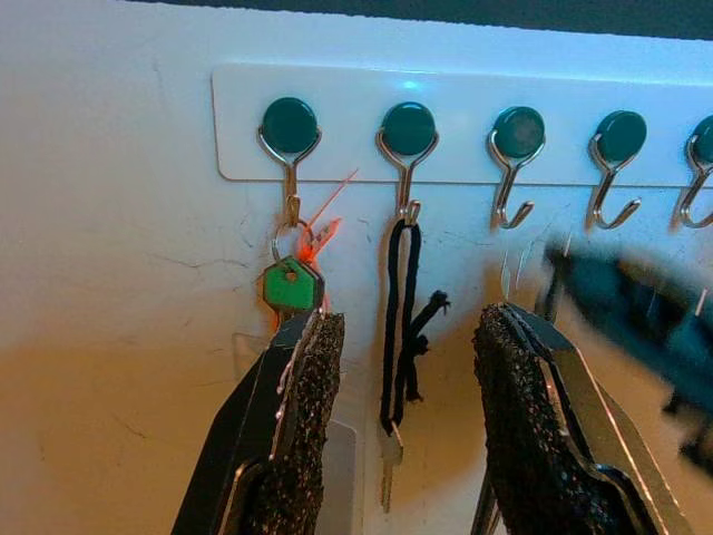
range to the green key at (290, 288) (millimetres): 126
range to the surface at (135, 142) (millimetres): 117
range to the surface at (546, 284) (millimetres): 143
